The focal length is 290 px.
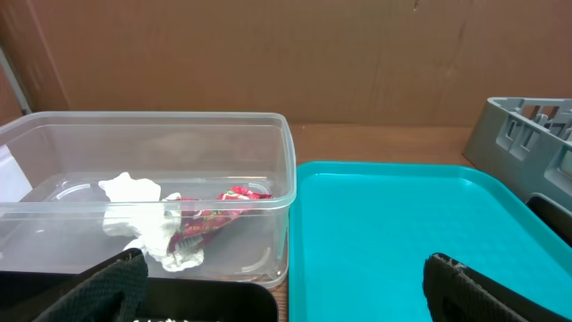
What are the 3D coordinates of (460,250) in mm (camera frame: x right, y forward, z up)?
(193, 322, -99)

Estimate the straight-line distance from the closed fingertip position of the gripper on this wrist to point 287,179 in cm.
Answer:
17.6

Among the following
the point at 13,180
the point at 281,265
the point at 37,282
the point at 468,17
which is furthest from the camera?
the point at 468,17

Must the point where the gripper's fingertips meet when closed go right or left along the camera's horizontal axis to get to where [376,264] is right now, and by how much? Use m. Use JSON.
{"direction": "right", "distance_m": 0.094}

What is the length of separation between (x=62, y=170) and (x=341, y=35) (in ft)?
1.625

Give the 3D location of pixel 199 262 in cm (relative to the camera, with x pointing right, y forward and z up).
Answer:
(-8.3, 27.2, -9.4)

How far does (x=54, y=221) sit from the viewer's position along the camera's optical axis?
23.4 centimetres

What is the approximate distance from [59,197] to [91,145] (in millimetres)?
77

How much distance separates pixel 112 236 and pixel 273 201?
0.156 m

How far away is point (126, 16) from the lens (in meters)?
0.525

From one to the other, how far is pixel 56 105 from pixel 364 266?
702mm

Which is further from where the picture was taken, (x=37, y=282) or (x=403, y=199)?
(x=403, y=199)

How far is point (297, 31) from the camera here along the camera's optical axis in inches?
20.96

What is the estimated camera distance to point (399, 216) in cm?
36.9

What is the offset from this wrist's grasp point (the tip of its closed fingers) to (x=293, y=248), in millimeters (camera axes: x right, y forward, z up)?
(7, 206, -56)

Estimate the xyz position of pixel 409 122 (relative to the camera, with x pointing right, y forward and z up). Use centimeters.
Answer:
(26.7, 63.3, 8.7)

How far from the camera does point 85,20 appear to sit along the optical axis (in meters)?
0.529

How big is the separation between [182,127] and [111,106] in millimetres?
355

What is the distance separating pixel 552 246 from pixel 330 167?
27.7 centimetres

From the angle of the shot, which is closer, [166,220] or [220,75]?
[166,220]

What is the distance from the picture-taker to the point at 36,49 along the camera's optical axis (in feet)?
1.849

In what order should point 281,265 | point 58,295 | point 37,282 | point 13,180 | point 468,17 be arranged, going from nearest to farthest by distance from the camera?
point 58,295 → point 37,282 → point 281,265 → point 13,180 → point 468,17

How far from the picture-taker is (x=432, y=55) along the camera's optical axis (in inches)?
21.81

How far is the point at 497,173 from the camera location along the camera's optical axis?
44.5 cm

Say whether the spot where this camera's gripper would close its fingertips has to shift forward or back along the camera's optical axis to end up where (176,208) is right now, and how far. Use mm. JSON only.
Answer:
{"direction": "forward", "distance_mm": 119}

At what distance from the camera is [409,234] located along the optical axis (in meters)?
0.341

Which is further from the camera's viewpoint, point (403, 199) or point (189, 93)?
point (189, 93)
